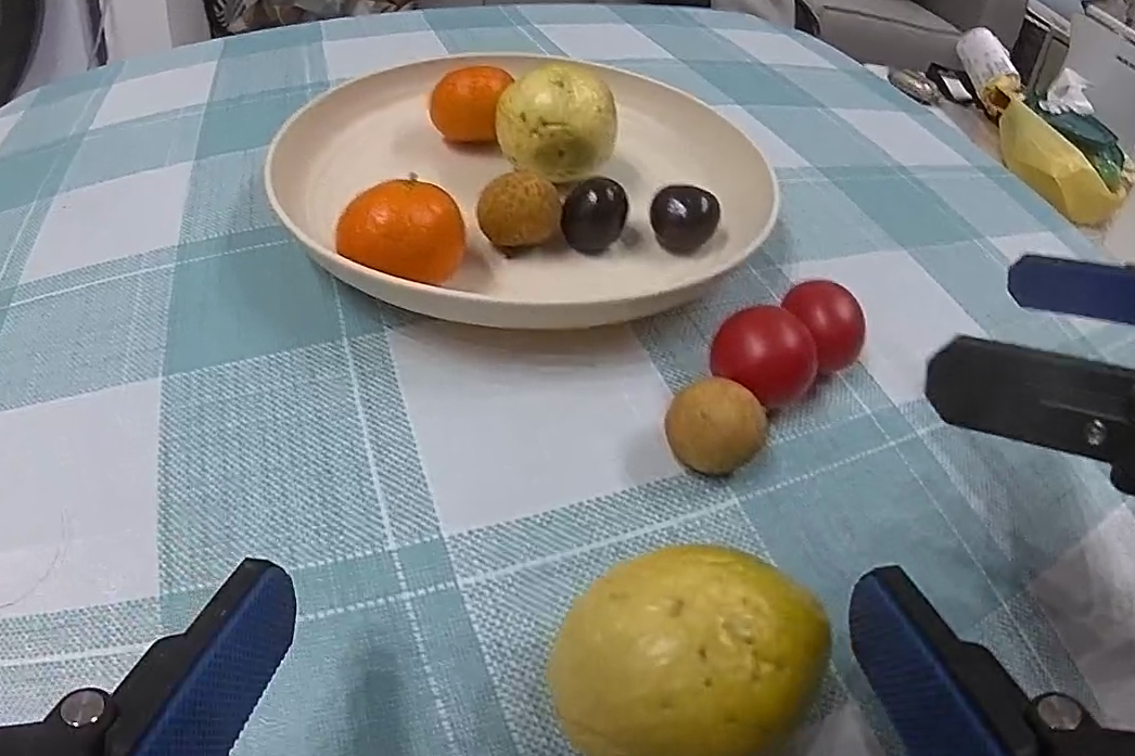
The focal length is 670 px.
The estimated width of the brown longan is 2.6 centimeters.
In this image, the depth of the cream plate is roughly 27.9 centimeters.
The depth of the brown longan is 16.4 centimeters.
In this image, the depth of the yellow-green guava is roughly 23.0 centimeters.
